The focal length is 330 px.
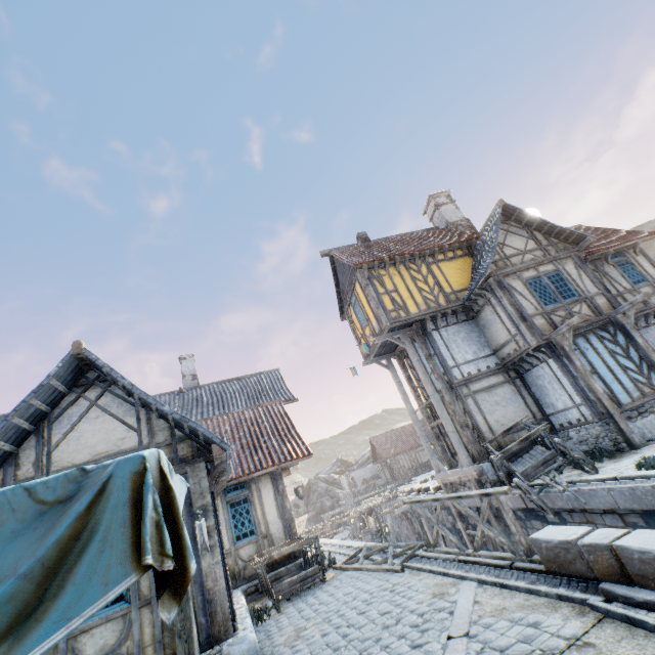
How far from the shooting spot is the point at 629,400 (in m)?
11.0

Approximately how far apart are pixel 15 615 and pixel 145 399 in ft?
14.2

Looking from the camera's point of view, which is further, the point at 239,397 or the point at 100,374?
the point at 239,397

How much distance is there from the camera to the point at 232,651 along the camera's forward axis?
5.43m

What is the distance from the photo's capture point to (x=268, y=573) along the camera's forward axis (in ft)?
33.9

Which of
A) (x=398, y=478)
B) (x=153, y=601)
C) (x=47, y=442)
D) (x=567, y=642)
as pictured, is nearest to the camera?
(x=567, y=642)

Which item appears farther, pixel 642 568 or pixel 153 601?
pixel 153 601

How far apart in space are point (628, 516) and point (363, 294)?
34.7 ft

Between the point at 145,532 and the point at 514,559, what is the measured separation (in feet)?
17.3

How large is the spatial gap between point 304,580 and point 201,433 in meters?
5.13

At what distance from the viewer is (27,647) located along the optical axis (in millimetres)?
2689

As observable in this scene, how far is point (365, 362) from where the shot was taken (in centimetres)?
1638

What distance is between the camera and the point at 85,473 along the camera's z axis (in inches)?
141

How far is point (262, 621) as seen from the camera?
725cm

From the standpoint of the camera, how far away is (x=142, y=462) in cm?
356

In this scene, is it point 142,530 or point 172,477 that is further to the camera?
point 172,477

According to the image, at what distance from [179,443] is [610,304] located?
1533cm

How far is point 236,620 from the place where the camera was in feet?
19.9

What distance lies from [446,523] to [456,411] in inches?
254

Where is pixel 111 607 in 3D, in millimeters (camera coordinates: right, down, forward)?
(-3643, 4711, 5512)

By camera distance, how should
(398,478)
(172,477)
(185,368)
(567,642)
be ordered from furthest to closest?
(398,478) → (185,368) → (172,477) → (567,642)

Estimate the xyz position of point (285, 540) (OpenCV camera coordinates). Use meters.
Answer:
(-1.42, 7.12, 10.92)

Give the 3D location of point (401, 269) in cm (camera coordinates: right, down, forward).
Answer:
(338, -263, 1491)
